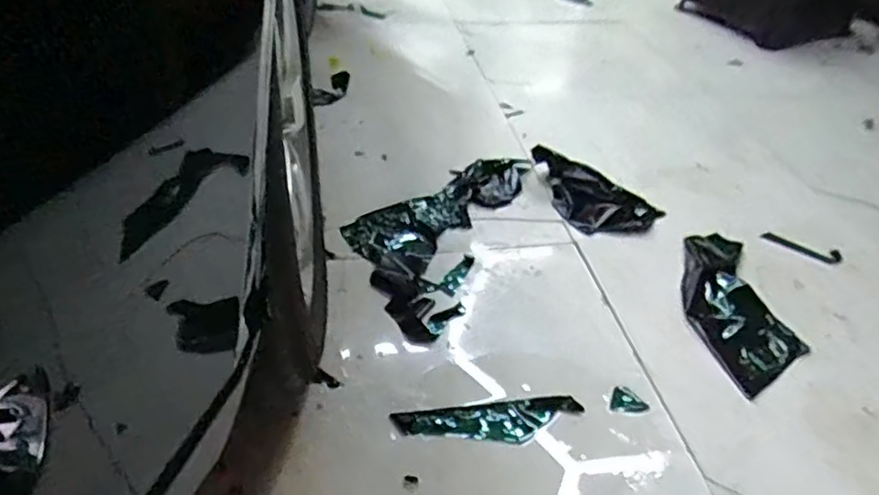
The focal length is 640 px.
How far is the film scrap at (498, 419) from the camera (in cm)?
90.6
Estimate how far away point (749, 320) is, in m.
1.108
